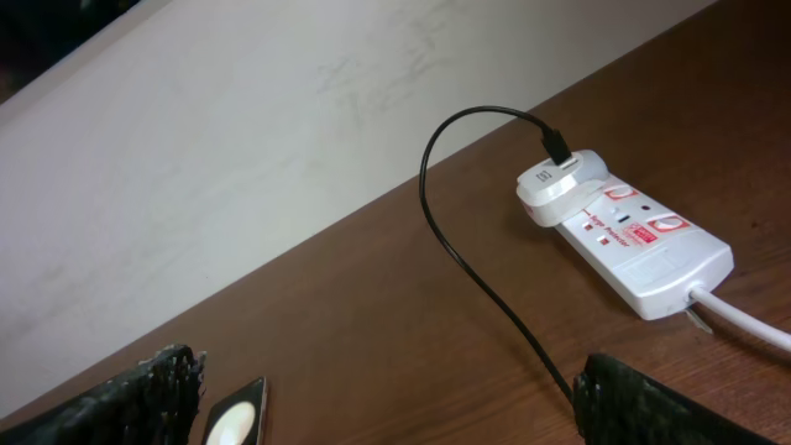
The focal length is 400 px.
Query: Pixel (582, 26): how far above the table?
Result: 6.9 cm.
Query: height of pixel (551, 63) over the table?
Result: 4.5 cm.
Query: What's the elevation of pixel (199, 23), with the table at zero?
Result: 33.1 cm.
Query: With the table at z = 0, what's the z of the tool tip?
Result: 17.3 cm.
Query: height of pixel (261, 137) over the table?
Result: 17.3 cm.
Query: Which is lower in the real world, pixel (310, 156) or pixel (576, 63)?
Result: Pixel (576, 63).
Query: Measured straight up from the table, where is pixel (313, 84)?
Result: 19.4 cm.
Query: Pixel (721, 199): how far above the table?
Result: 0.0 cm.
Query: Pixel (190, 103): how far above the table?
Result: 26.0 cm.
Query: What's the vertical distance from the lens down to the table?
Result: 24.0 cm.
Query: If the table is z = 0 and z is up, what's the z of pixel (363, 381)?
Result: 0.0 cm.
